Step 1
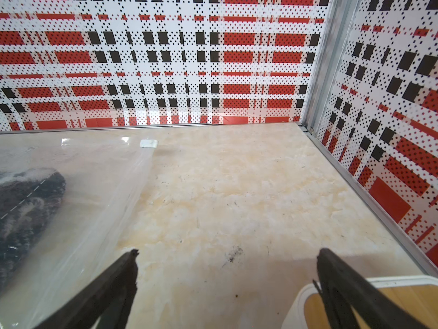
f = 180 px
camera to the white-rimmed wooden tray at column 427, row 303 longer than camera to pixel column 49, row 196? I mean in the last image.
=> Nope
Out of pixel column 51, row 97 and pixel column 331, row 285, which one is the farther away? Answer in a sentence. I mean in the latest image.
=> I think pixel column 51, row 97.
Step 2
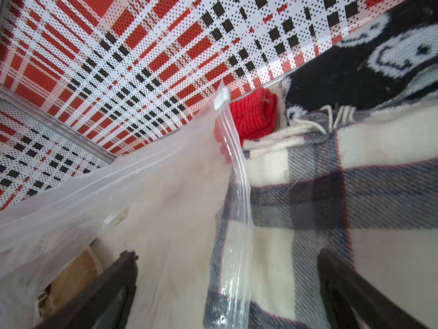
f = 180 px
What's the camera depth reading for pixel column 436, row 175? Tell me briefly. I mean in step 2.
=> 12.3 cm or so.
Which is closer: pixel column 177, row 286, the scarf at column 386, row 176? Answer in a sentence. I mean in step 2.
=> That's the scarf at column 386, row 176.
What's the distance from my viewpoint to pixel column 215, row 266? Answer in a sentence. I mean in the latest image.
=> That's 21.7 cm.
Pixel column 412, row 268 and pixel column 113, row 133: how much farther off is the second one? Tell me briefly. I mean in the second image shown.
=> About 63.4 cm further away.
